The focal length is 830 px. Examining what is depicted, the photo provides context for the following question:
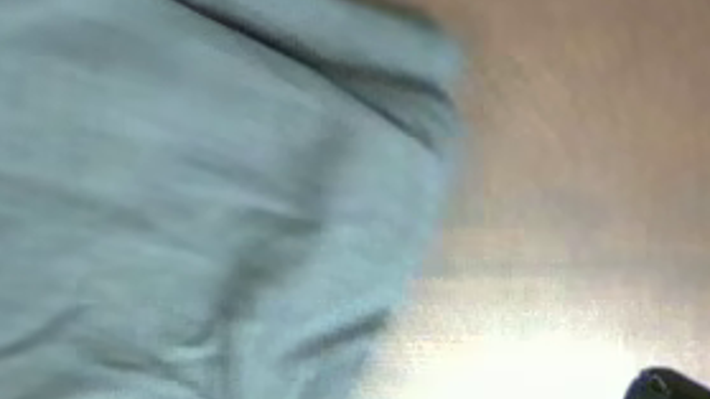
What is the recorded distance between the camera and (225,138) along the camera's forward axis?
0.32 m

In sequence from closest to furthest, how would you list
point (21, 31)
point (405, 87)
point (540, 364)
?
point (21, 31) < point (405, 87) < point (540, 364)

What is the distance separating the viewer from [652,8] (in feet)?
1.14

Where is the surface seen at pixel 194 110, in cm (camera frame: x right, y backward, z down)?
(-6.3, -31.7, -3.5)

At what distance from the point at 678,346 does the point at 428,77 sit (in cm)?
15.2

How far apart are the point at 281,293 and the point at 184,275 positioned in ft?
0.13

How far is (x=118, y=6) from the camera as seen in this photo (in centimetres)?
30.6

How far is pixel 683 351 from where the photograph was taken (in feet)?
1.21

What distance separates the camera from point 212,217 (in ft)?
1.06

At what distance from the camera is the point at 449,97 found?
13.22 inches

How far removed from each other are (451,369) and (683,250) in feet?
0.35

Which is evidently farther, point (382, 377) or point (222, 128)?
point (382, 377)

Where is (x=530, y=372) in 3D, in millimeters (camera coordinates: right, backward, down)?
(69, -357, 68)

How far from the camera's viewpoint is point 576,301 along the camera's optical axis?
14.06 inches

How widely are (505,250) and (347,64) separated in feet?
0.32

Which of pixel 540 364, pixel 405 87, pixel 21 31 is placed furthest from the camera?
pixel 540 364

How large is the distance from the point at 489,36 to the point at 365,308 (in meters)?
0.12

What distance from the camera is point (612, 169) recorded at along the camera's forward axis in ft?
1.16

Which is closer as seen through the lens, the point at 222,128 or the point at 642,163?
the point at 222,128

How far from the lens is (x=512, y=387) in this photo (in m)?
0.36

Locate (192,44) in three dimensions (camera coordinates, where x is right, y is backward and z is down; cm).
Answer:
(-6.4, -31.4, -6.1)

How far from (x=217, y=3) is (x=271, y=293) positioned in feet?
0.38
